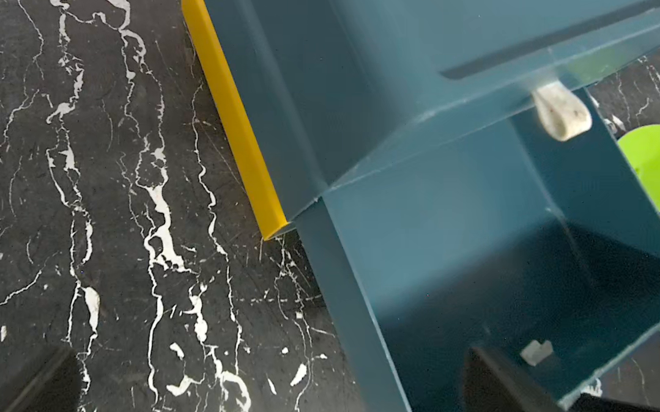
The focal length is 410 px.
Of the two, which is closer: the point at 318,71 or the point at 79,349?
the point at 318,71

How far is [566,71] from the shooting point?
0.528ft

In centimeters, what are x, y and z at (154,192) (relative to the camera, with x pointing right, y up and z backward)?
(-13.4, 1.0, -29.8)

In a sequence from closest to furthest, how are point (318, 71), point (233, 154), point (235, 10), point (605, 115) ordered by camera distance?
point (318, 71), point (235, 10), point (233, 154), point (605, 115)

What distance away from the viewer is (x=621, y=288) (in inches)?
12.59

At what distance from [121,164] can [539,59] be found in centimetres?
27.6

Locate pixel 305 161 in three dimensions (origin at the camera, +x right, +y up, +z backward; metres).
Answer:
(-0.012, 0.020, -0.190)

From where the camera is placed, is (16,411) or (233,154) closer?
(16,411)

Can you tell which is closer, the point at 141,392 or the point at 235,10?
the point at 235,10

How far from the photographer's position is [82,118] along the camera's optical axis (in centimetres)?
29.0

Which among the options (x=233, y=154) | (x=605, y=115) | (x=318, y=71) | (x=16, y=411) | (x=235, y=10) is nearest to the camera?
(x=16, y=411)

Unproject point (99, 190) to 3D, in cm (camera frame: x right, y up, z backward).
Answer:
(-17.1, 1.1, -28.5)

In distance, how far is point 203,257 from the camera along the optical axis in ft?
0.989

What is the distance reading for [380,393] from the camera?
0.735ft

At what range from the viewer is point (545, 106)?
178mm

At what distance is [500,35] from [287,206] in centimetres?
13.7

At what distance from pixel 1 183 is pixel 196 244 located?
144 mm

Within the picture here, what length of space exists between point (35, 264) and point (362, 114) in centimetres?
25.6

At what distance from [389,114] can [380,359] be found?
12.2 cm

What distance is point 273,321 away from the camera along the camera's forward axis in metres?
0.309

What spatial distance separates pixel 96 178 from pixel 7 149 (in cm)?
6.7

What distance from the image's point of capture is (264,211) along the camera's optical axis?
0.280m

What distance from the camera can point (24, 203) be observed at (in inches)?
10.50
